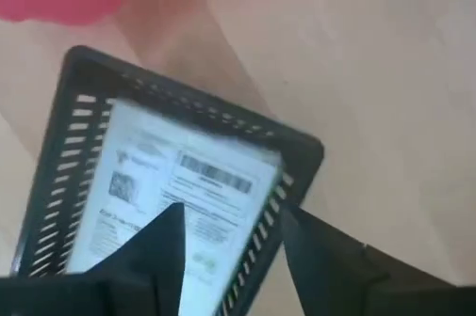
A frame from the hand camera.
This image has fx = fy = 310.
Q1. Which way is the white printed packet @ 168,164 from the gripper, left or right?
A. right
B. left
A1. B.

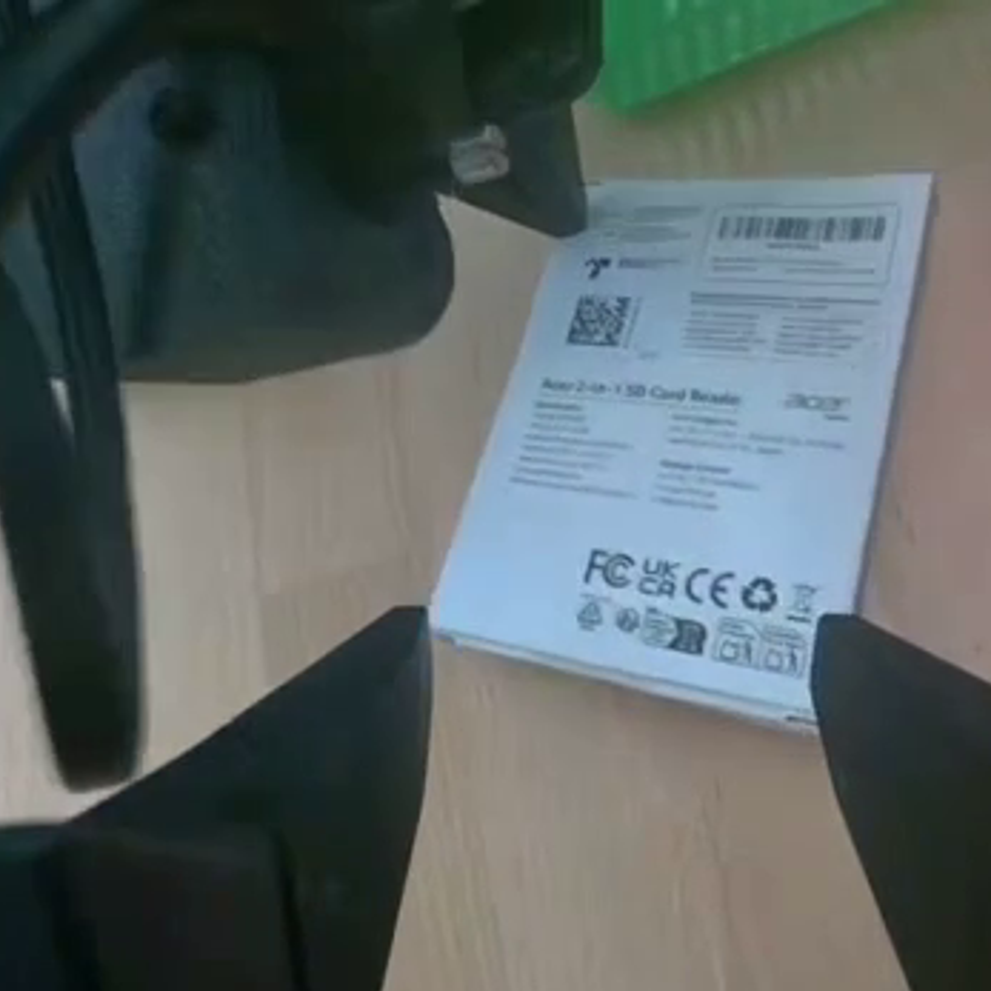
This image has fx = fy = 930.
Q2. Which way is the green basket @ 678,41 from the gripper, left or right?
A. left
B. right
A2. B.

